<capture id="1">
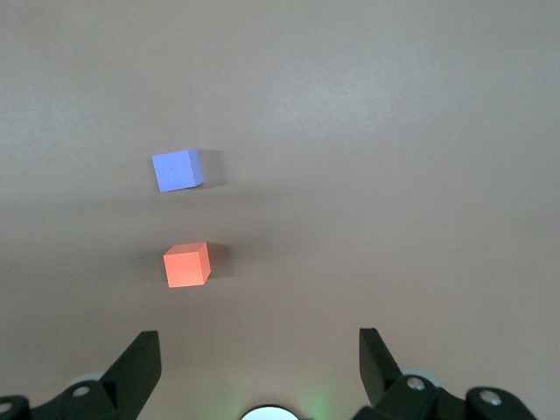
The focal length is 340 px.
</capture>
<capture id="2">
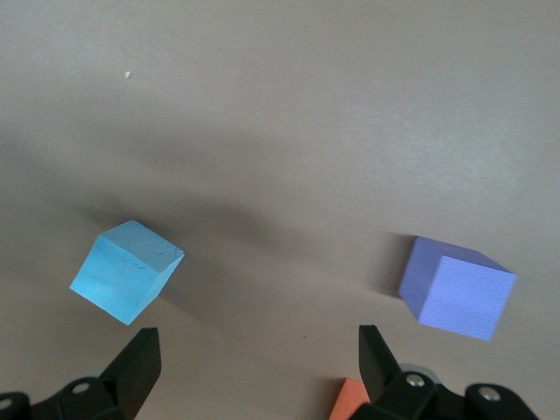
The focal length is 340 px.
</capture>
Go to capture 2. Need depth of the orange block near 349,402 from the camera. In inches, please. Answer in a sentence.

The orange block near 349,402 is at a depth of 12.8 inches.

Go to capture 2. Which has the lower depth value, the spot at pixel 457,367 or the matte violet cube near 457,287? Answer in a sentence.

Measured from the camera, the closer of the spot at pixel 457,367 and the matte violet cube near 457,287 is the matte violet cube near 457,287.

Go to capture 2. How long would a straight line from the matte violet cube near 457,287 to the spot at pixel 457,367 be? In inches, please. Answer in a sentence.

Measured in 3D, the distance from the matte violet cube near 457,287 to the spot at pixel 457,367 is 5.4 inches.

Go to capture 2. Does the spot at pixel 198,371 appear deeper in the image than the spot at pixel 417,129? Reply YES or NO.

YES

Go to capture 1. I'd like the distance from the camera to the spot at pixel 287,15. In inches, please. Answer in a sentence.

The spot at pixel 287,15 lies at roughly 21.7 inches from the camera.

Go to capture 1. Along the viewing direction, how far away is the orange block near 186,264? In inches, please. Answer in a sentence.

Along the camera's viewing axis, the orange block near 186,264 is 23.1 inches out.

